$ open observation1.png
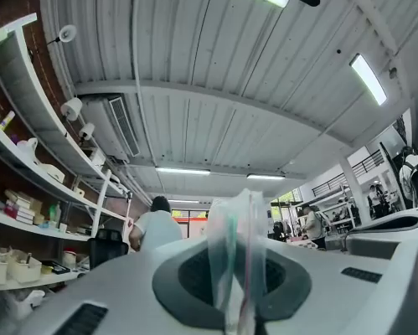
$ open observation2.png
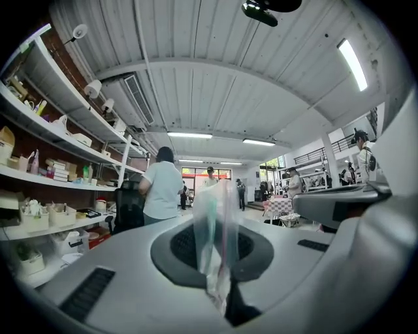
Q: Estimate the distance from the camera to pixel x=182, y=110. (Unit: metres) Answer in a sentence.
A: In this image, the depth of pixel x=182, y=110 is roughly 2.16 m.
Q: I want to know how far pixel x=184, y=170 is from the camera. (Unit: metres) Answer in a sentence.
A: The estimated depth of pixel x=184, y=170 from the camera is 5.57 m.
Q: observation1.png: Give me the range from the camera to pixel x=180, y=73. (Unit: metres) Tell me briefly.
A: The picture puts pixel x=180, y=73 at a depth of 1.43 m.
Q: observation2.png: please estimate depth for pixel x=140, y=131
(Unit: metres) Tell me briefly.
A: The camera sees pixel x=140, y=131 at a depth of 2.36 m.
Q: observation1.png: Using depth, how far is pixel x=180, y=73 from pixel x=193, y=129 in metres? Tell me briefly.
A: Pixel x=180, y=73 and pixel x=193, y=129 sit about 1.00 m from each other.
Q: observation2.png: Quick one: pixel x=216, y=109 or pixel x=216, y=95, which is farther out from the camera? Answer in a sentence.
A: Of pixel x=216, y=95 and pixel x=216, y=109, the one sitting further away is pixel x=216, y=109.
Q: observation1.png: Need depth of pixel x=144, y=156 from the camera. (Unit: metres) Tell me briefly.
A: The camera depth at pixel x=144, y=156 is 3.00 m.
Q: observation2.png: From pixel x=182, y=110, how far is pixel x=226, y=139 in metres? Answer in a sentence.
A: The actual distance between pixel x=182, y=110 and pixel x=226, y=139 is close to 1.63 m.
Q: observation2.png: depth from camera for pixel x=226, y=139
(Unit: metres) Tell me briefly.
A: The depth of pixel x=226, y=139 is 3.11 m.
